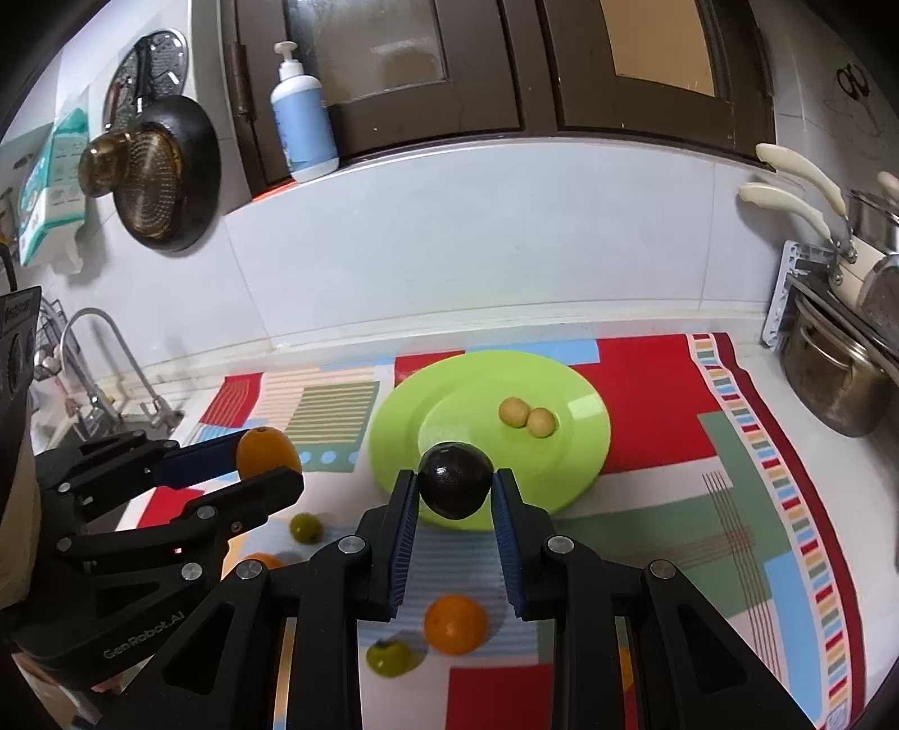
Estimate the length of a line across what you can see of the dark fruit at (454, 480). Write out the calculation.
Real size ≈ 2.8 cm
Edge pixels: (448, 519), (460, 442)
Size in pixels = √((460 − 448)² + (519 − 442)²) = 78 px
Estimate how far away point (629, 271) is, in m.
0.344
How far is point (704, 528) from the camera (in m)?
0.200
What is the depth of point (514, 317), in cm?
39.1
